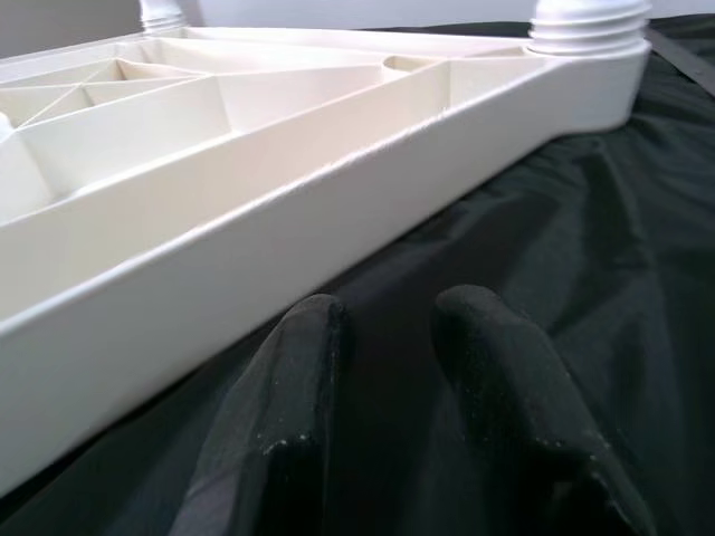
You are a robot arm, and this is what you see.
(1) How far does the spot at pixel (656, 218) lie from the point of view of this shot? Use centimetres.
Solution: 16.6 centimetres
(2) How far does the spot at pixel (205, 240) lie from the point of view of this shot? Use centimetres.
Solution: 10.4 centimetres
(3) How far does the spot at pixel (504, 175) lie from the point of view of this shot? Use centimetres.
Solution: 18.2 centimetres
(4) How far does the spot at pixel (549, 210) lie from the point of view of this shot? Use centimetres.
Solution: 18.5 centimetres
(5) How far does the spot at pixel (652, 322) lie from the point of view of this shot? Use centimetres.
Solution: 12.5 centimetres
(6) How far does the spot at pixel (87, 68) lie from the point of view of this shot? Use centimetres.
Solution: 35.1 centimetres
